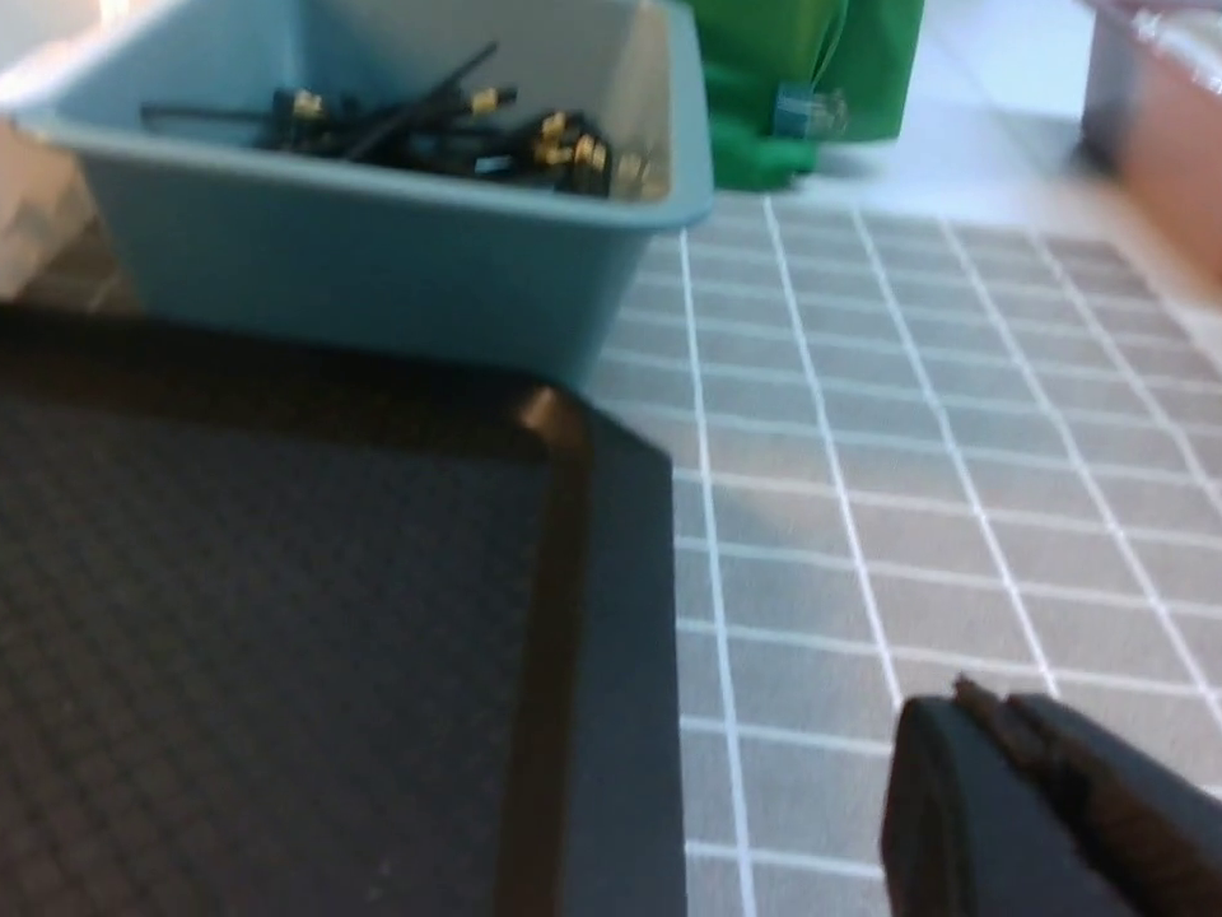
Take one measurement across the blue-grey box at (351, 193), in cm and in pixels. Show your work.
Actual size ≈ 20.1 cm
Opposite edges: (94, 193), (713, 193)
Size in pixels = 713 - 94 = 619 px
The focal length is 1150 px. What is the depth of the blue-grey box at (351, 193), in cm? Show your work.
Distance from the camera = focal length · actual size / size in pixels = 1150 · 20.1 / 619 = 37.3 cm
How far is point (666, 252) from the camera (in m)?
0.541
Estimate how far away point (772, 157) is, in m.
0.595
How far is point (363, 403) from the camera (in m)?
0.400
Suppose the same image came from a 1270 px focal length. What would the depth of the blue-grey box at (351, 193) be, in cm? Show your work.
Distance from the camera = focal length · actual size / size in pixels = 1270 · 20.1 / 619 = 41.2 cm
